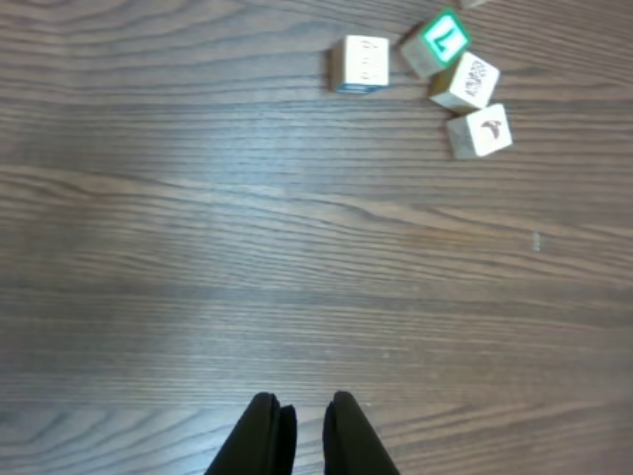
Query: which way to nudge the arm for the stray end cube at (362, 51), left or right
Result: right
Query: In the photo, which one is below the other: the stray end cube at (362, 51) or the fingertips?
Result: the fingertips
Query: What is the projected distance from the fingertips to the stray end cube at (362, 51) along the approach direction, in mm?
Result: 254
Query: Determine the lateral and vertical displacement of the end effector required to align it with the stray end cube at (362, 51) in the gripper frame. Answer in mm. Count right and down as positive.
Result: (46, -60)
